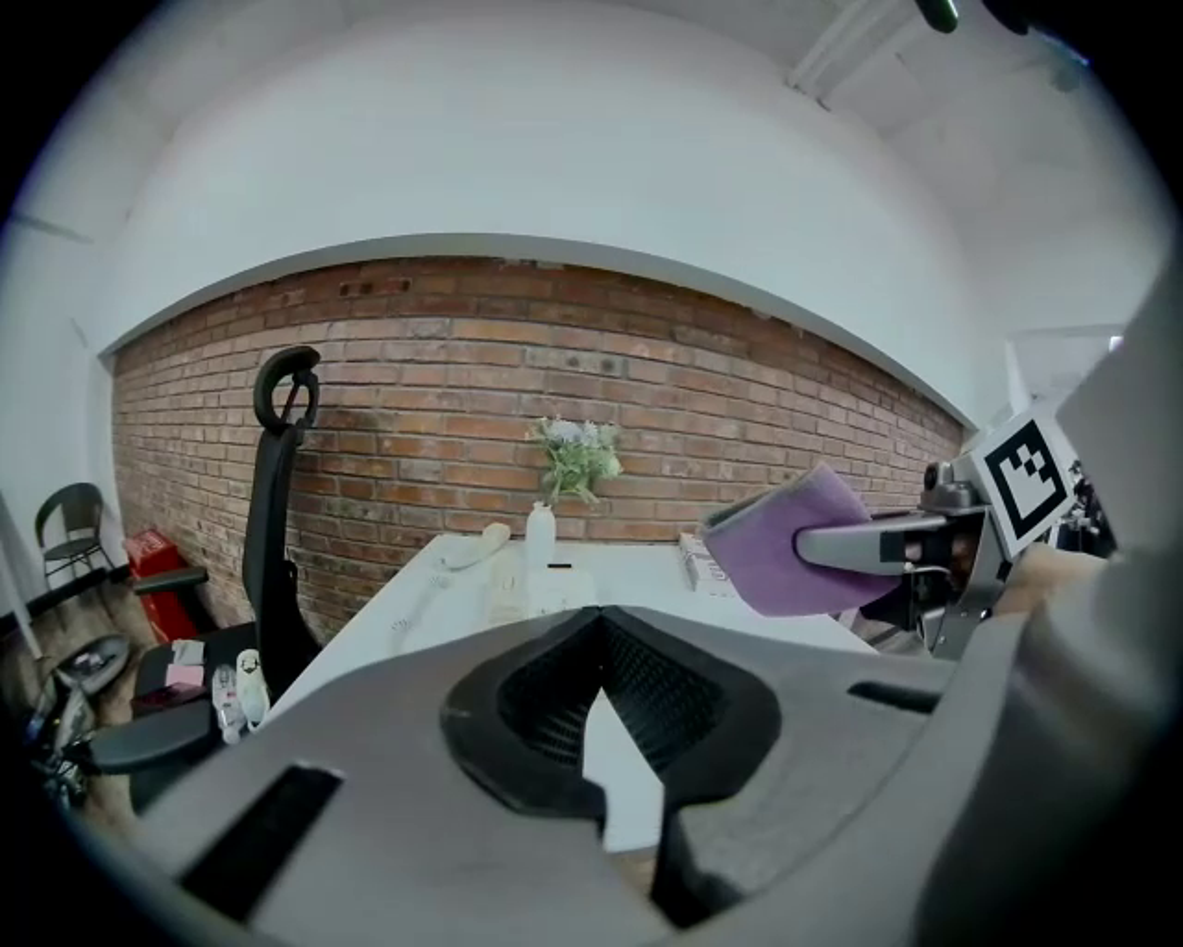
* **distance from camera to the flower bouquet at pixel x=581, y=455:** 540 millimetres
